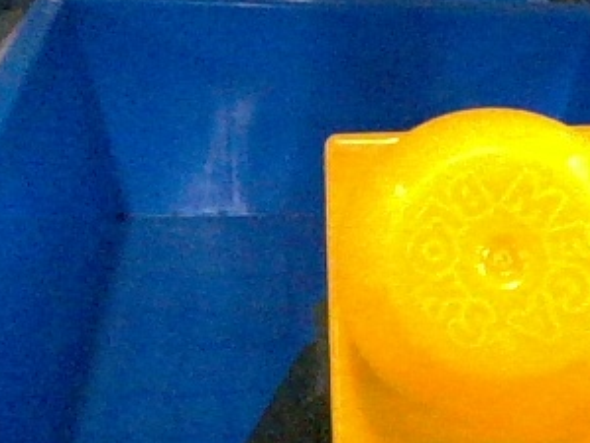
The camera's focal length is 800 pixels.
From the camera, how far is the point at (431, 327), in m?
I'd say 0.064 m.

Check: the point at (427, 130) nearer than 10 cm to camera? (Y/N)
Y

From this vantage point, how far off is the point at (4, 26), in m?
It's roughly 0.894 m from the lens.

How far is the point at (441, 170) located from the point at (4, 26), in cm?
Around 91.3 cm.

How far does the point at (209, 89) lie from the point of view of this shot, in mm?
531 mm.

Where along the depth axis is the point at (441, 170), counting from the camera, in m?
I'd estimate 0.067 m.

